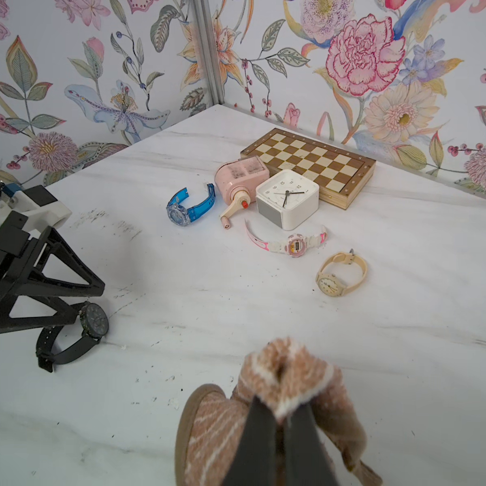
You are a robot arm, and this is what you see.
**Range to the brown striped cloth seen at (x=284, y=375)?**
about 0.083 m

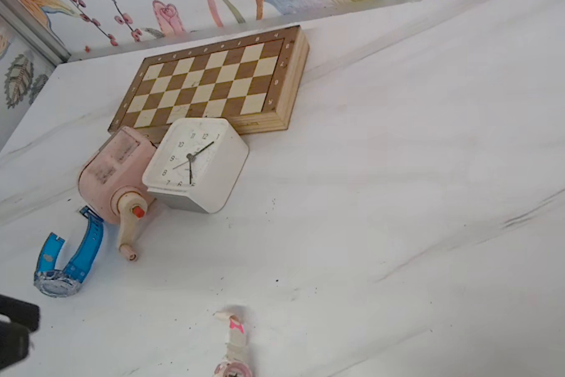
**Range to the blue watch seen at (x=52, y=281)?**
about 0.430 m

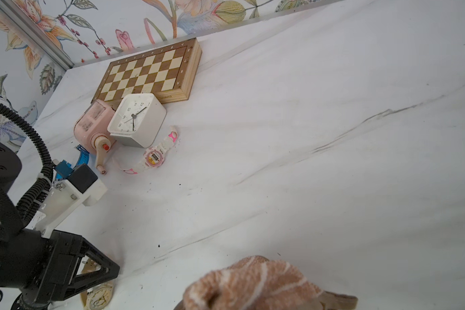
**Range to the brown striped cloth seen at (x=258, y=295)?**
about 0.081 m

